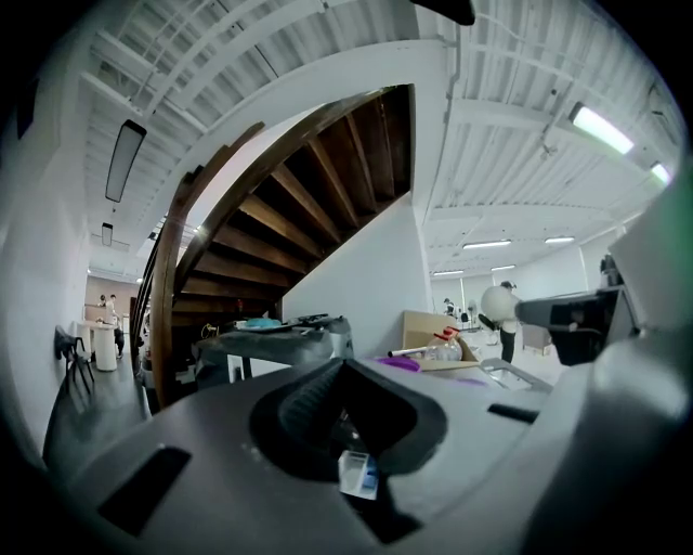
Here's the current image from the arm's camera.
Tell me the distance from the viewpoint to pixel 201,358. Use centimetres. Estimated at 54 cm.
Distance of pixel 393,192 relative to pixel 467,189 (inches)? Straight line: 45 in.
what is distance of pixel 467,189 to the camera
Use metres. Pixel 467,189 sits about 1.72 m away.
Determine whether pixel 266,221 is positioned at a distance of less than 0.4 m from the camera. No
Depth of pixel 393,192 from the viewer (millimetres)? Its depth is about 1620 mm.
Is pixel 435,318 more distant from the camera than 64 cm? Yes
